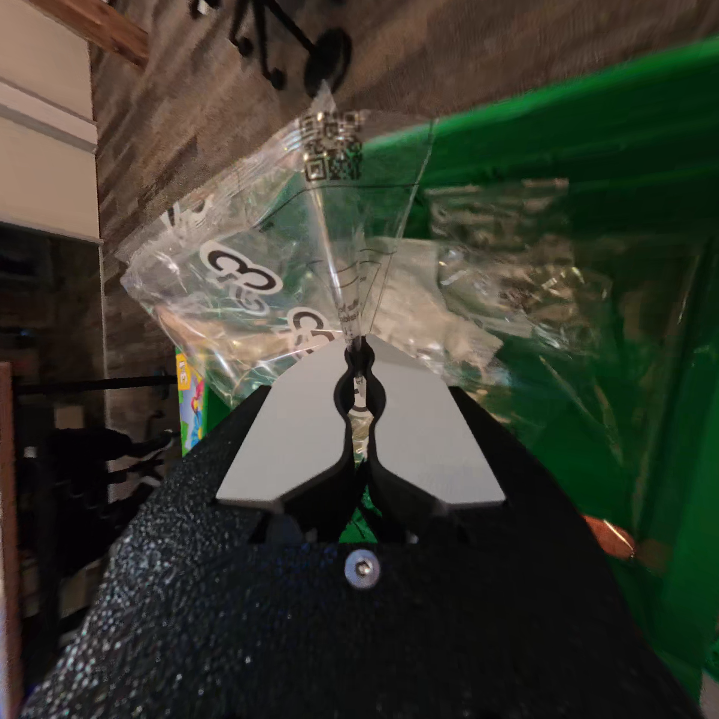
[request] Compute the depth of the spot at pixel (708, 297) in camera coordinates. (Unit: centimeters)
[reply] 14
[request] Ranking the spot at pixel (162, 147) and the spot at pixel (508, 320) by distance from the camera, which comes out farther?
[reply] spot at pixel (162, 147)
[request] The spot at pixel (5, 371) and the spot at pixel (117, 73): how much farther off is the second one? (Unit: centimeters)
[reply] 166
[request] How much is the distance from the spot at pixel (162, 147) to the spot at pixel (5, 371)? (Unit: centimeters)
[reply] 198
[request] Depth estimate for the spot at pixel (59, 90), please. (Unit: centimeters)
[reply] 288
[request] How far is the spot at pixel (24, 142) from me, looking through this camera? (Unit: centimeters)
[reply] 267
